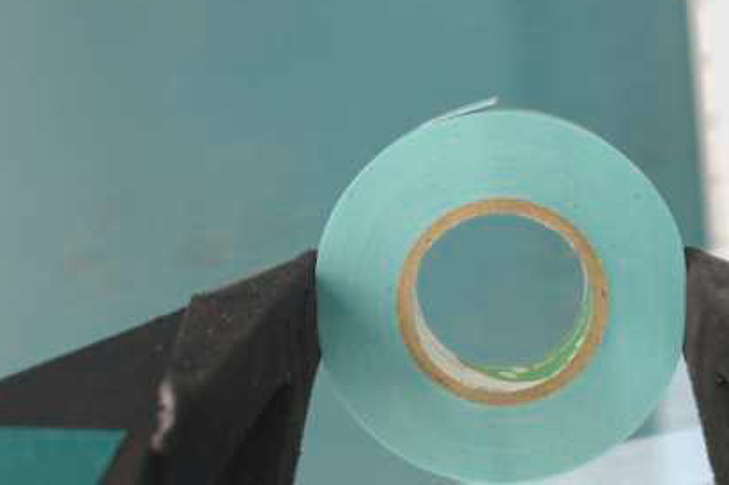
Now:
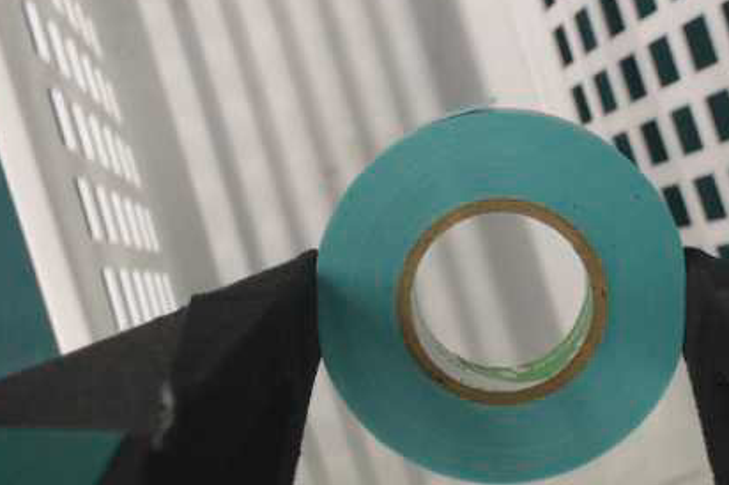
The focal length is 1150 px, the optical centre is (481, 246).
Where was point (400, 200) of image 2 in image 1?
moved
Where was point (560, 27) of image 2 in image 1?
out of view
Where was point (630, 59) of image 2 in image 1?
out of view
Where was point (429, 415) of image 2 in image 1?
moved
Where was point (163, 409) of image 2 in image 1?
on the gripper
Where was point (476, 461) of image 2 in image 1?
moved
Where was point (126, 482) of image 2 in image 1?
on the gripper
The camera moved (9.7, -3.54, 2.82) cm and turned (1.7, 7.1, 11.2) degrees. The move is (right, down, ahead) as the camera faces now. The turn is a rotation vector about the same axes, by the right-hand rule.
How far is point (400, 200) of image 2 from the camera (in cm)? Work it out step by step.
Same point in image 1: it moved, so can't triangulate
Depth ≈ 14.8 cm
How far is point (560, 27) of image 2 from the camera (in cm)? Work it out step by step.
Same point in image 1: out of view, so can't triangulate
Depth ≈ 30.0 cm
